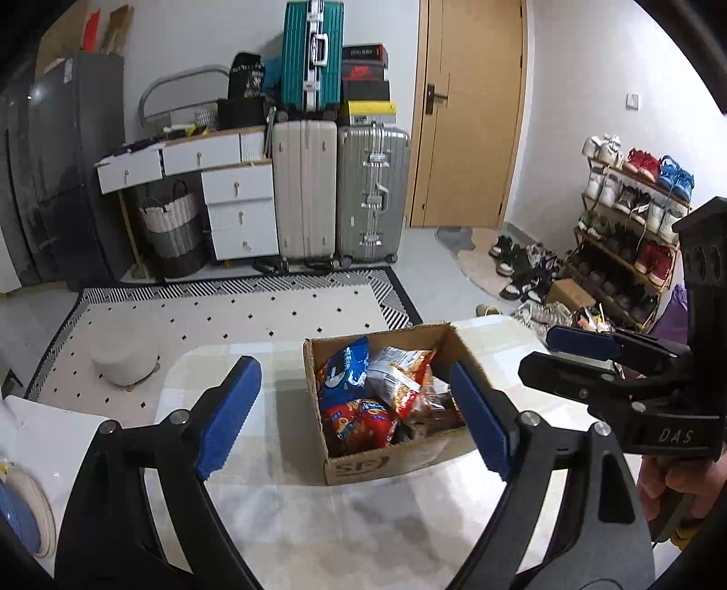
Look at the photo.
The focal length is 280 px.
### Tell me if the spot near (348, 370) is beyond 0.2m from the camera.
yes

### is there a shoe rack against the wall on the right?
yes, there is

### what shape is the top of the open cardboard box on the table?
it's roughly rectangular.

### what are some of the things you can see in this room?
there's a cardboard box of snack packets on a table, some suitcases, a white desk with drawers, a wooden door, a patterned rug and a rack of shoes.

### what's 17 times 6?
it's 102

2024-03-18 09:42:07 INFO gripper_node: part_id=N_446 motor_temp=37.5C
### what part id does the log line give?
the part id in the log line is N_446.

